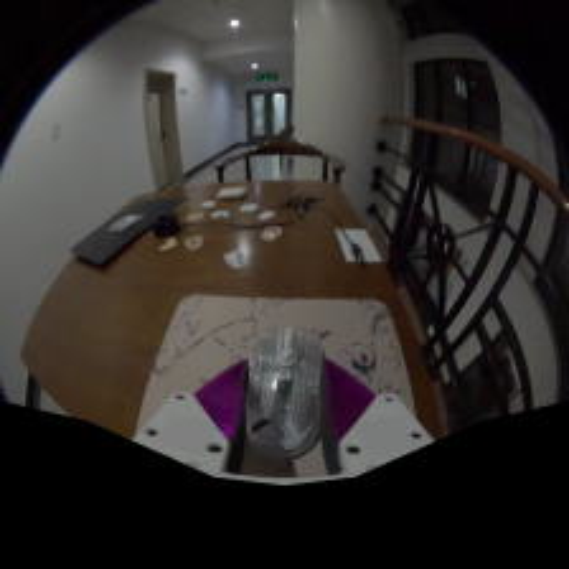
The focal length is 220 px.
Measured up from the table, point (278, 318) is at 0.0 cm.
